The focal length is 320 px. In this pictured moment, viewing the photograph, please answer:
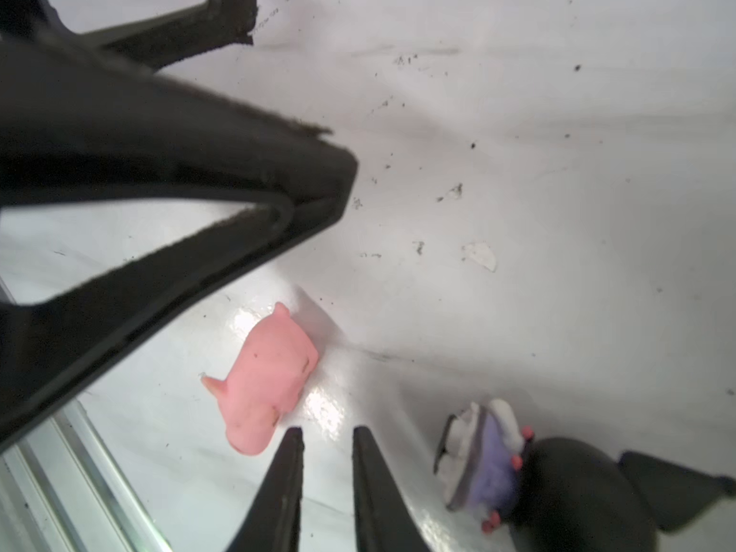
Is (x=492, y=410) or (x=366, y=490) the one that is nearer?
(x=366, y=490)

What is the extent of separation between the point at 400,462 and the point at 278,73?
16.5 cm

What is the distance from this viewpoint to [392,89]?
0.14 meters

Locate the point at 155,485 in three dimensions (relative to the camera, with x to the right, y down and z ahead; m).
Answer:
(-0.100, 0.092, 0.141)

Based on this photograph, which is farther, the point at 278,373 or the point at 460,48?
the point at 460,48

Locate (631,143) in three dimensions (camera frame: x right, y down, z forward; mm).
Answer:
(89, -43, 122)

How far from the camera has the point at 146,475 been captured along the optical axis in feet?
0.47

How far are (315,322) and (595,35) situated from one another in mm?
145

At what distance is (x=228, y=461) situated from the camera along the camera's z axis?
13.7cm

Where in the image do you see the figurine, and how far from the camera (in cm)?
(487, 456), 9.9 cm

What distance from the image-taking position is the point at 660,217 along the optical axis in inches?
4.70

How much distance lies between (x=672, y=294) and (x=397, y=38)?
13.3 cm

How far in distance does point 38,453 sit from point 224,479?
11.7 cm

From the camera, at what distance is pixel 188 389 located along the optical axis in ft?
0.46

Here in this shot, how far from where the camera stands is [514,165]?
0.13 meters

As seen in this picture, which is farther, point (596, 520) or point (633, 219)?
point (633, 219)

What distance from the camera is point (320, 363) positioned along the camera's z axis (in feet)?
0.44

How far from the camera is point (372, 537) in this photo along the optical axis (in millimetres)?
63
